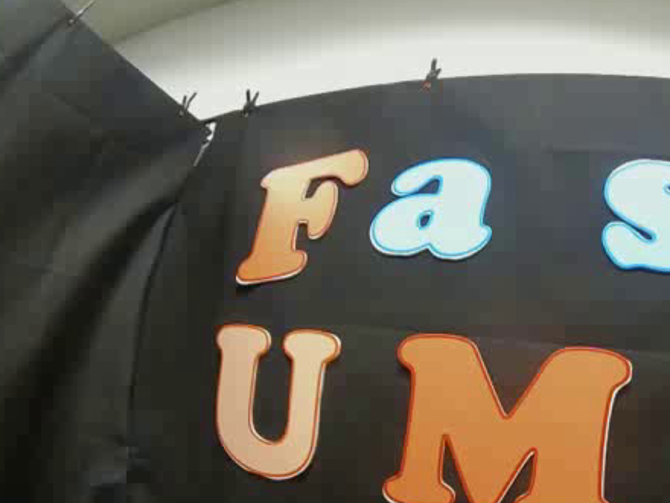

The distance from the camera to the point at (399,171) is 98.6 cm.
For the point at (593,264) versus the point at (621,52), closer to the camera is the point at (593,264).
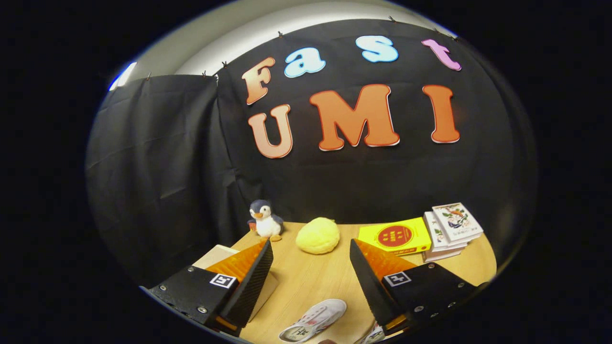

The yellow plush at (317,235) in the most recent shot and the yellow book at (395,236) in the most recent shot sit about 26.7 cm from each other.
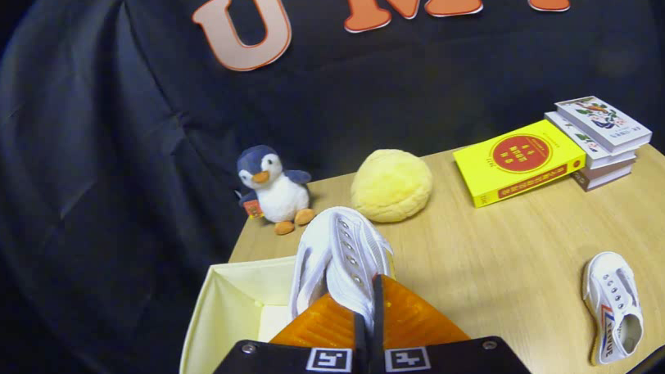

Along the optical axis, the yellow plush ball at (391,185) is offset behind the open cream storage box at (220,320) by 13.9 cm.
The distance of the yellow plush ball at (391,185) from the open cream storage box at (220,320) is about 38.6 cm.
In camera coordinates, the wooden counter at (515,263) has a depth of 33.1 cm.
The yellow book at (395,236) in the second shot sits 43.8 cm from the camera.
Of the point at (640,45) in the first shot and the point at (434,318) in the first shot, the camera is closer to the point at (434,318) in the first shot.
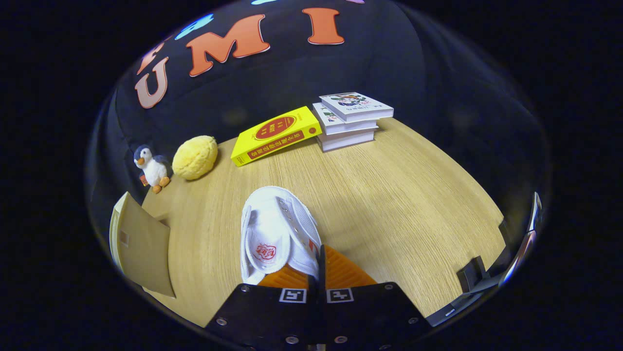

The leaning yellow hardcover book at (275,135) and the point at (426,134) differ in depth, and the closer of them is the leaning yellow hardcover book at (275,135).
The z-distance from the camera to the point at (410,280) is 16.0 cm.
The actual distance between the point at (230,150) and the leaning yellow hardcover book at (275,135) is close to 19.8 cm.
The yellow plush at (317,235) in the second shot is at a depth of 50.5 cm.
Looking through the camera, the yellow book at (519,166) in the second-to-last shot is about 42.3 cm away.
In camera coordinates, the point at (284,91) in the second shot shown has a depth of 68.6 cm.
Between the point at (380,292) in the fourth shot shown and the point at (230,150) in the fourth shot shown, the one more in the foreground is the point at (380,292) in the fourth shot shown.
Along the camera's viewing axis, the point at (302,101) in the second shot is 66.9 cm out.
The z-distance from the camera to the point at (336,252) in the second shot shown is 49.4 cm.
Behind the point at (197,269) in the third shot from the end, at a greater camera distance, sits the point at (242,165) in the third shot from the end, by 92.2 cm.
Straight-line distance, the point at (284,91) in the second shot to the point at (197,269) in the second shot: 85.6 cm.
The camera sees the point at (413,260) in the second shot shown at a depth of 35.4 cm.
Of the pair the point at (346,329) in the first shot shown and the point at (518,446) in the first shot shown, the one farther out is the point at (346,329) in the first shot shown.
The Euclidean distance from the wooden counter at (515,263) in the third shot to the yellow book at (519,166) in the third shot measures 21.9 cm.
